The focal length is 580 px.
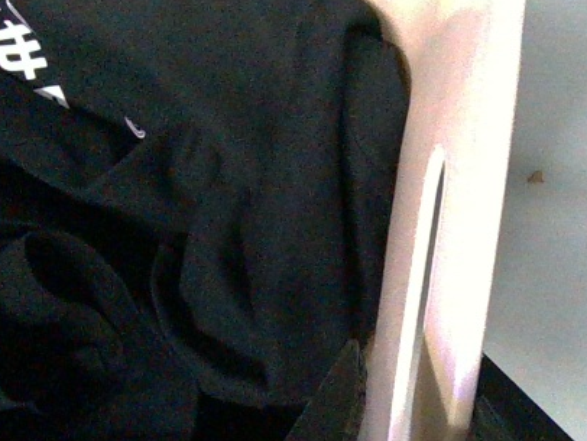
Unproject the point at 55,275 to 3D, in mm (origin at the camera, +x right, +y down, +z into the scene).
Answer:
(-98, 23, 249)

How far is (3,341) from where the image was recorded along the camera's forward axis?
23.8 centimetres

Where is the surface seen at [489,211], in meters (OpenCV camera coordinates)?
(0.026, -0.001, 0.074)

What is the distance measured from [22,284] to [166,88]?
0.316 feet

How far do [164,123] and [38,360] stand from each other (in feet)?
0.374

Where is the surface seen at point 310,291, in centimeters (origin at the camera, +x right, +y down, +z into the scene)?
(0.6, 2.4, 19.7)

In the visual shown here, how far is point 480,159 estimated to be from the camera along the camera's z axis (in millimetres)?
76

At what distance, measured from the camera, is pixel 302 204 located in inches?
7.75

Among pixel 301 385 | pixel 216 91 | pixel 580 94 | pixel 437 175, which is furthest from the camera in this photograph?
pixel 580 94

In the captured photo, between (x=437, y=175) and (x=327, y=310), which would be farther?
(x=327, y=310)

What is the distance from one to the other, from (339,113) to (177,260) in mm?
104

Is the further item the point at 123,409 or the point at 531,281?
the point at 531,281

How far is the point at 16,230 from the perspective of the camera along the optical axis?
0.829 feet

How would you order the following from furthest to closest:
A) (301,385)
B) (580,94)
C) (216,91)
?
(580,94)
(216,91)
(301,385)

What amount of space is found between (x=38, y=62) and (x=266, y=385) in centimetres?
19.8

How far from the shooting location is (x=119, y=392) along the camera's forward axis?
0.261m

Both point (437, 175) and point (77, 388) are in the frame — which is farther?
point (77, 388)

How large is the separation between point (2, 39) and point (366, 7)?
18.9cm

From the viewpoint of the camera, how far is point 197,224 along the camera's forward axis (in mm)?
244

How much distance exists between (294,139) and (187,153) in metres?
0.077

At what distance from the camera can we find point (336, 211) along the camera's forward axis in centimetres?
19.7

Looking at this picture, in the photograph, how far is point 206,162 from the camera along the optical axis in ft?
0.823

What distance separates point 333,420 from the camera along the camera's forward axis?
0.250 feet
